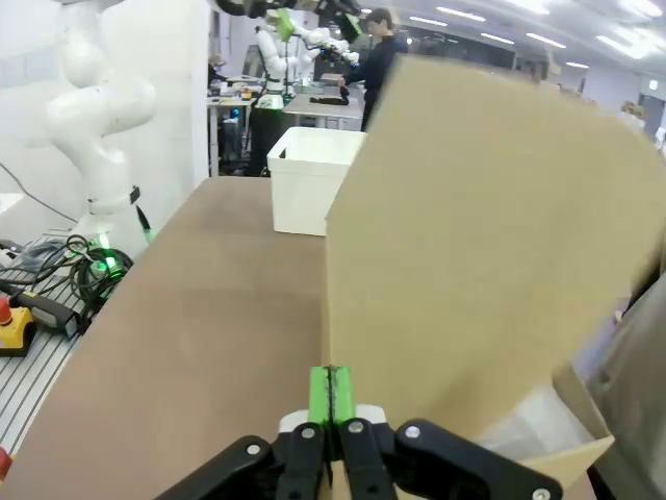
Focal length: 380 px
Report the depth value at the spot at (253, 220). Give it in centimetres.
roughly 71.9 centimetres
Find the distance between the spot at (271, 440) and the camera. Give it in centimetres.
roughly 33.6 centimetres
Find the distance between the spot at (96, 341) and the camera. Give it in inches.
roughly 16.3 inches
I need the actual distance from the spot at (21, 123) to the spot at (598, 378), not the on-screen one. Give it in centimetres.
roughly 217.0 centimetres
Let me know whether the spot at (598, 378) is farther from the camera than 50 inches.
no
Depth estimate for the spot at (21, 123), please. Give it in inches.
roughly 48.3 inches
